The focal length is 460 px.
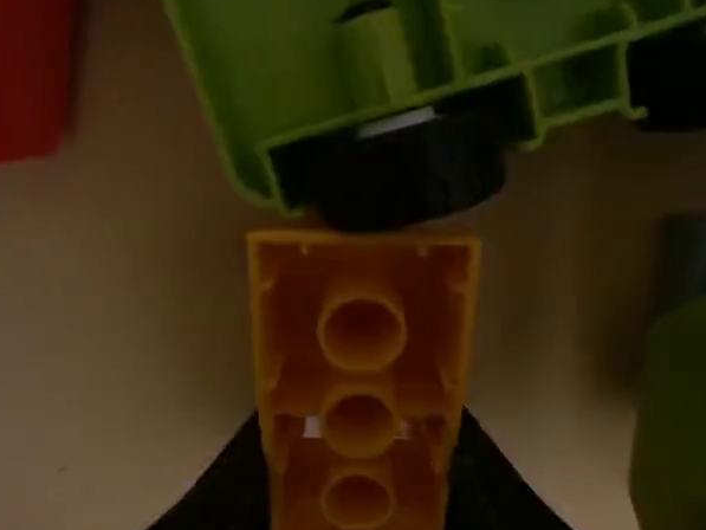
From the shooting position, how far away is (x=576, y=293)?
9.5 centimetres

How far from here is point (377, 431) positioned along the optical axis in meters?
0.072

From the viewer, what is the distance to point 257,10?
0.197 feet

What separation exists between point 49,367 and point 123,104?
0.185ft

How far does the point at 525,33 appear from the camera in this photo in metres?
0.062

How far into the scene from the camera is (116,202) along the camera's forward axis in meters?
0.086

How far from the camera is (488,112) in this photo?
0.061 m

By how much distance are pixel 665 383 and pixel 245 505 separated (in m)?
0.072

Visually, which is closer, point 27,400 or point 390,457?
point 390,457

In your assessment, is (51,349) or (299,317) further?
(51,349)

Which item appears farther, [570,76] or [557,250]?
[557,250]

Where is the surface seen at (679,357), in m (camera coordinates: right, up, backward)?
(0.056, -0.016, -0.078)

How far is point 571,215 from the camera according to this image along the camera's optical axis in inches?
3.52

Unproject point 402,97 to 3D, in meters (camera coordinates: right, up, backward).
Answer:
(0.006, 0.022, -0.060)

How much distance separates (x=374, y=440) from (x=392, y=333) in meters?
0.018

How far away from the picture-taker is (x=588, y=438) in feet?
0.350

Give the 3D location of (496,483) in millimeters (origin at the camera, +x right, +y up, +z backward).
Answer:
(20, -30, -63)

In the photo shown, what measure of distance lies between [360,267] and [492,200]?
0.035 m

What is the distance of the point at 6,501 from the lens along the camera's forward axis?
0.105 m

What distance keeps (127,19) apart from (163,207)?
0.032m

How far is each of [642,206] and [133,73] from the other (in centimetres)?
9.9
